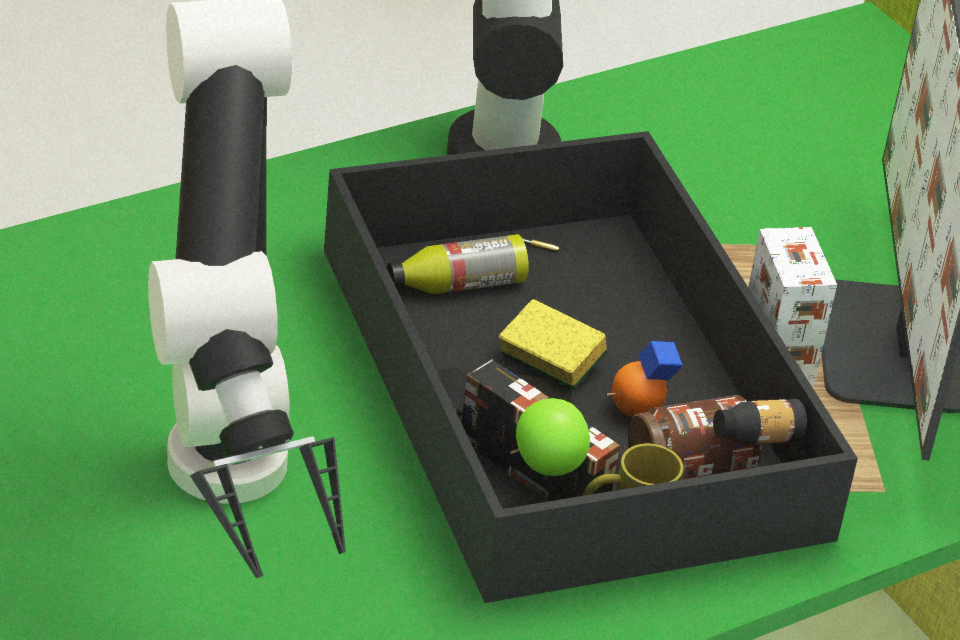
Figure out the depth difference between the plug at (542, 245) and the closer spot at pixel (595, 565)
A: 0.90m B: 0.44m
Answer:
B
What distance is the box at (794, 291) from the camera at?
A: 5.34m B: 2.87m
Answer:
B
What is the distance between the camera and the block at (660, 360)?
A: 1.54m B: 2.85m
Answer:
B
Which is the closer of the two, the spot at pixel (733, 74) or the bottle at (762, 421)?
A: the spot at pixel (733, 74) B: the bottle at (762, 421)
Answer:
B
